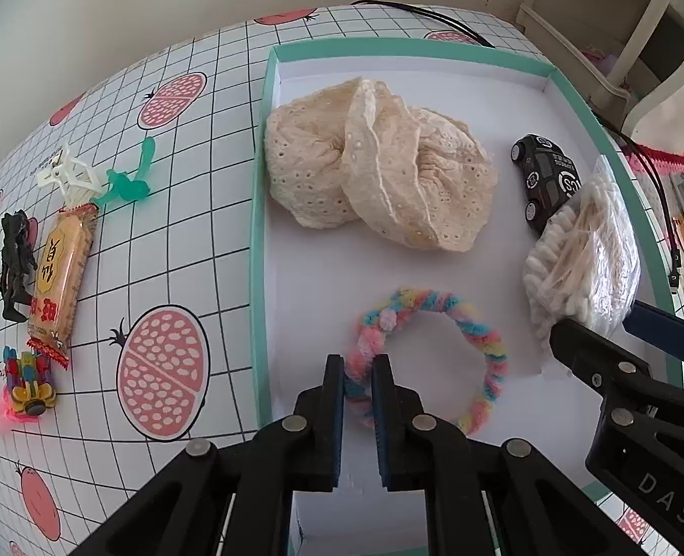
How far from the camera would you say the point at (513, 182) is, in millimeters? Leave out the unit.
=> 168
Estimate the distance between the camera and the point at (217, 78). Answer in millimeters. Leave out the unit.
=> 211
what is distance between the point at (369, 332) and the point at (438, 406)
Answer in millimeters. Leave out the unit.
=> 50
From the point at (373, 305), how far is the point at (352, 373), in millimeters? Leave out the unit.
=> 36
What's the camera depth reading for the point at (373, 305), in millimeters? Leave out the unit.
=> 145
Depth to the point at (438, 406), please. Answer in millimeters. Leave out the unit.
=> 130
